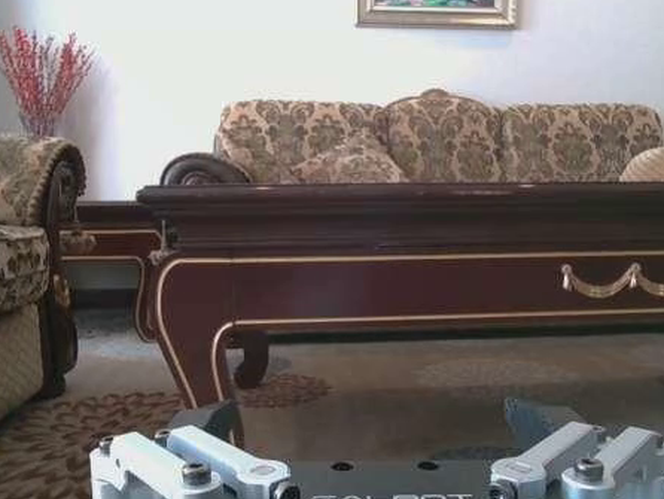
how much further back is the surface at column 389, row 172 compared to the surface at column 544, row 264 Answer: It's 1.58 m farther away.
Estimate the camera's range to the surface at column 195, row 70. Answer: Roughly 2.86 m.
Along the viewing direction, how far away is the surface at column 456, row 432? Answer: About 1.23 m.
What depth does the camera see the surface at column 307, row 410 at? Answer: The depth is 1.38 m.
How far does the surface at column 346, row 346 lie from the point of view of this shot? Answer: Estimated at 2.02 m.
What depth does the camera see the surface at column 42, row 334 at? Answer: About 1.42 m from the camera.
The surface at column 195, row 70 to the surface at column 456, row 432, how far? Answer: Somewhere around 2.25 m.
